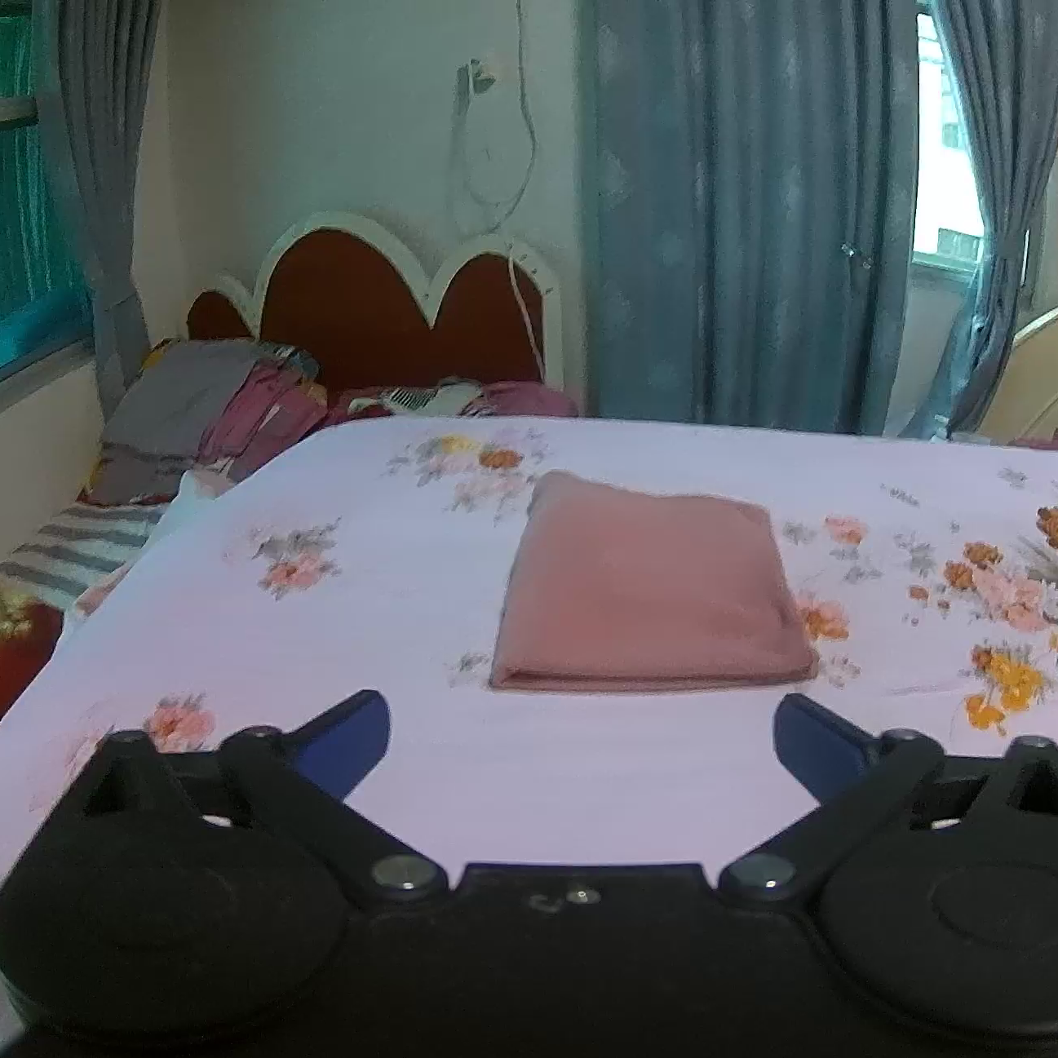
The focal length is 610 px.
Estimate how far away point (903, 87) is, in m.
1.021
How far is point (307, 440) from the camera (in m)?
0.783
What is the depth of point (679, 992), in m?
0.043
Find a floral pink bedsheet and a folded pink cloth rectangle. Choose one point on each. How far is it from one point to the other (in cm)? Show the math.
Floral pink bedsheet: pixel (404, 621), depth: about 47.3 cm
Folded pink cloth rectangle: pixel (648, 596), depth: about 47.8 cm
Offset across the image: about 19.8 cm
Depth offset = 47.8 - 47.3 = 0.5 cm
Distance = sqrt(offset across the image^2 + depth offset^2) = sqrt(19.8^2 + 0.5^2) = 19.8 cm
